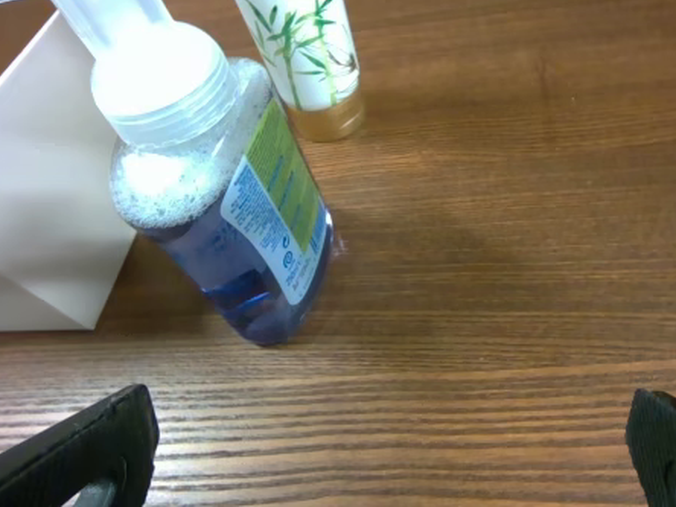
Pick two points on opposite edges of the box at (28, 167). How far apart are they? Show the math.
Physical size ≈ 13.8 cm
Edges: (28, 44), (28, 329)
Apparent size = 329 − 44 = 285 px
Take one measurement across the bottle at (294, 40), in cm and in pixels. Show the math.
Physical size ≈ 5.0 cm
Edges: (262, 56), (346, 17)
Apparent size = √((346 − 262)² + (56 − 17)²) = 93 px
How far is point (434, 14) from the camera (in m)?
0.37
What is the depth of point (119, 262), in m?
0.27
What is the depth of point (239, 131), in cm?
16.7
